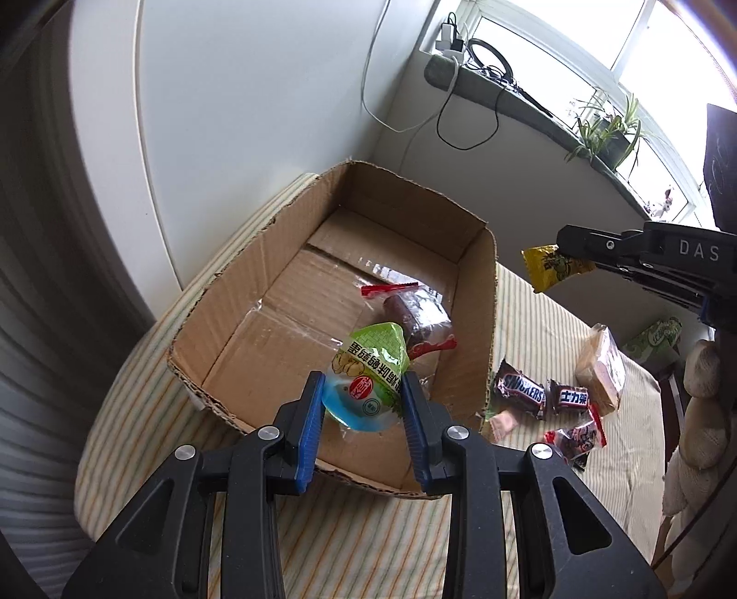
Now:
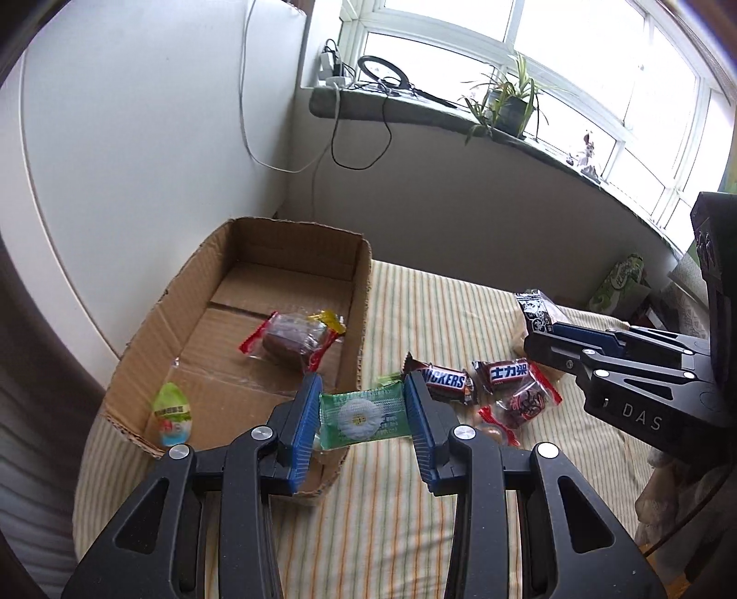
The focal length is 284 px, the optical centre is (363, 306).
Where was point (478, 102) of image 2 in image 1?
[588, 125]
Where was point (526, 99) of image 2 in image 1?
[629, 138]
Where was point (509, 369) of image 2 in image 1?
[575, 395]
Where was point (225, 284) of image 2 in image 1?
[325, 227]
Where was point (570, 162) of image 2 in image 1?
[647, 210]
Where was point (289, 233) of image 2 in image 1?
[411, 195]
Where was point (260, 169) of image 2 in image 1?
[364, 117]
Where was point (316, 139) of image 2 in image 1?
[422, 105]
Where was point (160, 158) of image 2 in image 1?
[290, 70]
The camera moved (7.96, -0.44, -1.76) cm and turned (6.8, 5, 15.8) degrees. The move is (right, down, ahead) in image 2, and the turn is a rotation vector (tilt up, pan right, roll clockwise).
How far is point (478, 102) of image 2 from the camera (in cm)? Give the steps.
Same point in image 1: (588, 125)
Lens distortion: too large to triangulate
Depth: about 48.1 cm
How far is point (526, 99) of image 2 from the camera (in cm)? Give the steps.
Same point in image 1: (629, 138)
Lens distortion: too large to triangulate
Depth: about 47.3 cm
